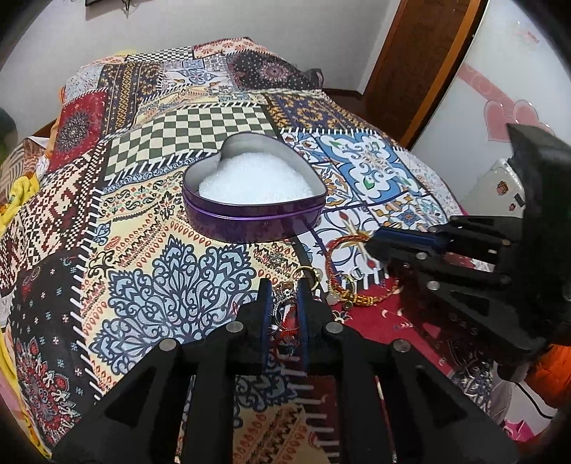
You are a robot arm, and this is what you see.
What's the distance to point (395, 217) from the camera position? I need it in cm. 18.7 centimeters
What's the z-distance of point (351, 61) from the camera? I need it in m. 1.511 meters
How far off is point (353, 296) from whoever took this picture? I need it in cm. 13.7 centimeters
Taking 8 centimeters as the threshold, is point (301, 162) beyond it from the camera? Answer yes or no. yes
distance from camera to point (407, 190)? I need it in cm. 22.3 centimeters
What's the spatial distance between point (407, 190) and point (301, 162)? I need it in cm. 13.7 centimeters
